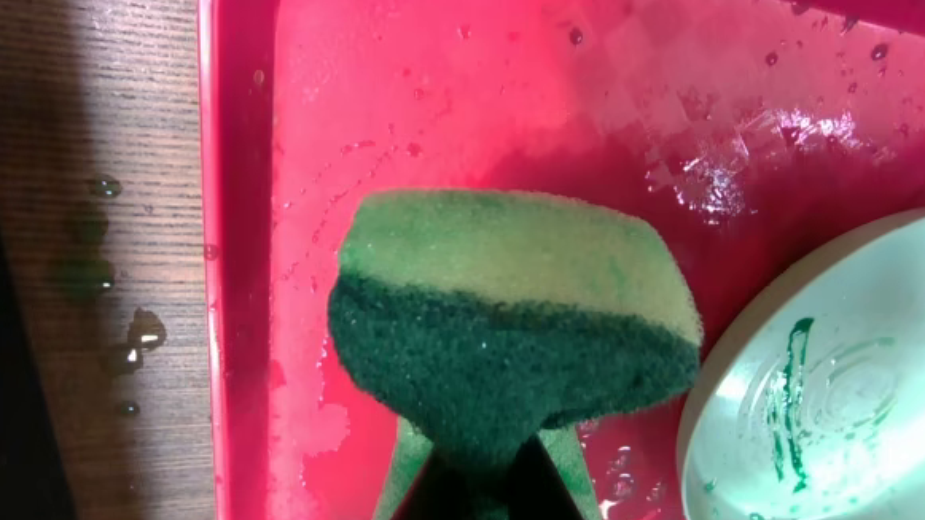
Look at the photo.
Need depth of the green sponge at pixel column 513, row 317 from the camera. Give it in m. Leave out the unit.
0.073
For my lab report, what is the width of the green sponge at pixel column 513, row 317? Give it in m. Leave out the unit.
0.056
